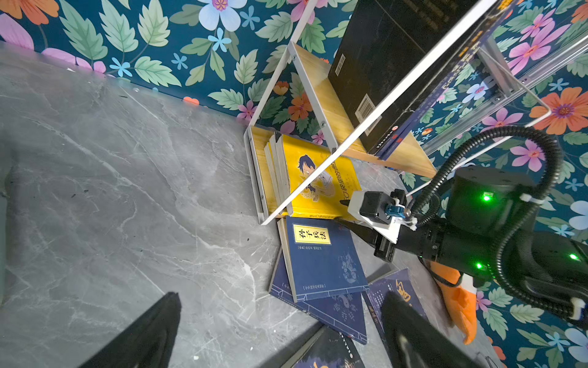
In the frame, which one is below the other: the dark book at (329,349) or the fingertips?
In the frame, the dark book at (329,349) is below the fingertips.
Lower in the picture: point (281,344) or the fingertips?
In the picture, point (281,344) appears lower than the fingertips.
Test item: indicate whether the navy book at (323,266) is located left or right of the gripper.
It's right for the navy book at (323,266).
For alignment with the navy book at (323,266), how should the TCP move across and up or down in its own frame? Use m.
The gripper should go 0.078 metres to the right and 0.198 metres down.
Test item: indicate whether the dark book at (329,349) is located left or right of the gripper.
It's right for the dark book at (329,349).
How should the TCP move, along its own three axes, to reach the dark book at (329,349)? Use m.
In the end effector's frame, the offset from the fingertips to the dark book at (329,349) is 0.074 metres to the right, 0.253 metres down and 0.109 metres forward.
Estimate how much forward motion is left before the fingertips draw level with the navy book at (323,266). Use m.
0.207 metres ahead.
